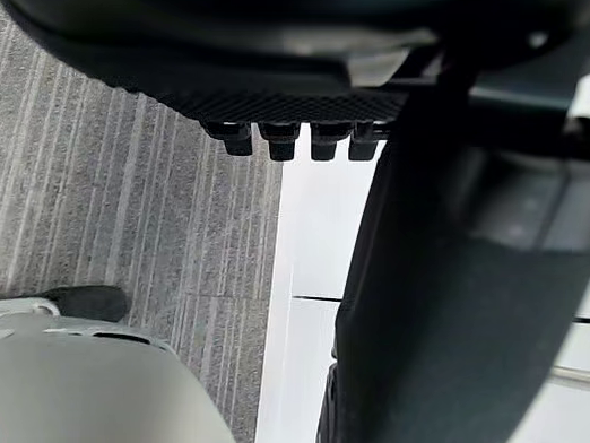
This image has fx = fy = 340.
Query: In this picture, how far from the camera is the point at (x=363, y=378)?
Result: 2.4 inches
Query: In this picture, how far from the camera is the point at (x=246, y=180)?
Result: 26.0 inches
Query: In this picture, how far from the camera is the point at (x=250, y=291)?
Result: 25.3 inches
